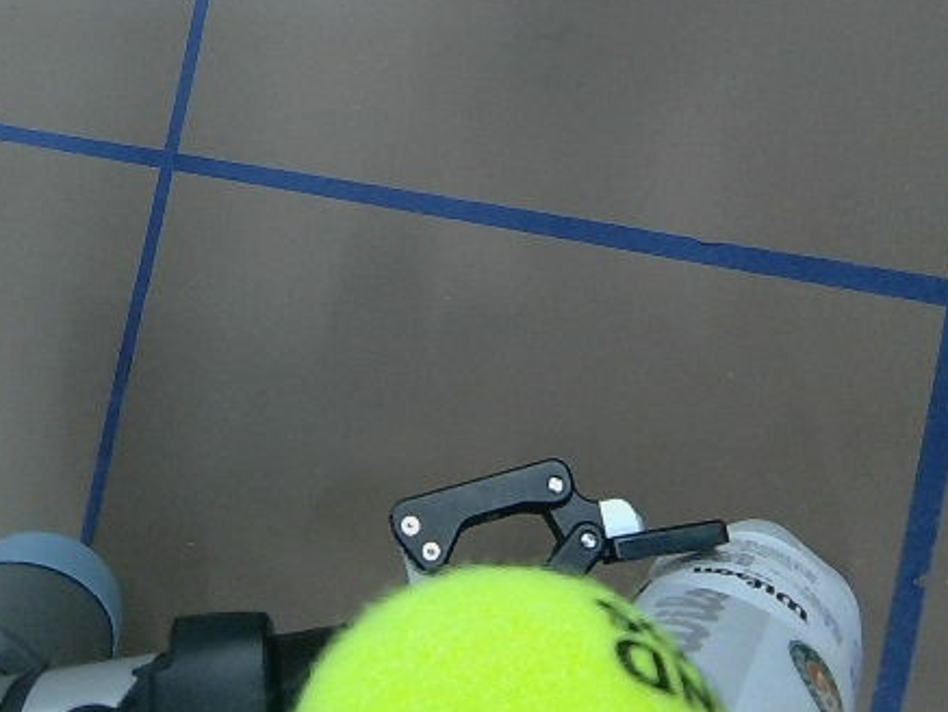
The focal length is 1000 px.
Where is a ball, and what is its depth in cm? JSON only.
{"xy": [506, 658], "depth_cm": 11.8}
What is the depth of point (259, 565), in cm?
50.1
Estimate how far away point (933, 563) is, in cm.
35.7
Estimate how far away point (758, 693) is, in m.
0.237
